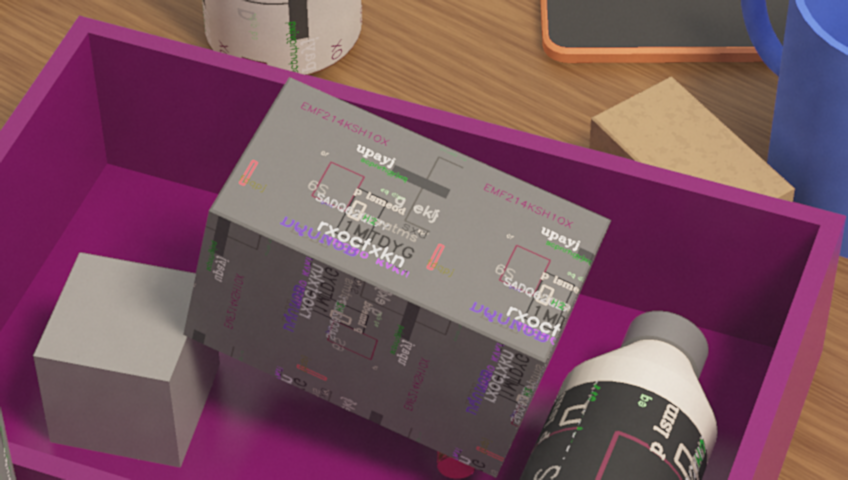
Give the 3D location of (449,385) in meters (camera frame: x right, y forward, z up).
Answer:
(0.009, 0.840, -0.049)

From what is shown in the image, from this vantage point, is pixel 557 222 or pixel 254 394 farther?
pixel 254 394

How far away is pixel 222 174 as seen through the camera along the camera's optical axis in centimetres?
98.4

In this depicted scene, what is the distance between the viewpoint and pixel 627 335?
897 mm

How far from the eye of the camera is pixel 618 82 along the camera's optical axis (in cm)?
103.8

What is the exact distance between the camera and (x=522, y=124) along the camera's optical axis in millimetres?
1022

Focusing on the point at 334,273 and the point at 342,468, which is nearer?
the point at 334,273

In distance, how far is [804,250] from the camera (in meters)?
0.90

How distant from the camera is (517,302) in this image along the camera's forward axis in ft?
2.70

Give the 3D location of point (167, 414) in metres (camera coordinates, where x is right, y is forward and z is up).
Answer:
(-0.090, 0.881, -0.061)

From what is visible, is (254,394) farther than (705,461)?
Yes

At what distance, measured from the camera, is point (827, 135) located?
0.93 metres

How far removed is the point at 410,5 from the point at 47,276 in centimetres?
20.9

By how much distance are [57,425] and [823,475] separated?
0.906 ft

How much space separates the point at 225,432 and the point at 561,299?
15.5 centimetres

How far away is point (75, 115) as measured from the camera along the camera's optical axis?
0.96 meters

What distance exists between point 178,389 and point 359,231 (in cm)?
10.2

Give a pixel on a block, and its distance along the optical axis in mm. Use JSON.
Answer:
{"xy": [124, 362], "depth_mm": 872}
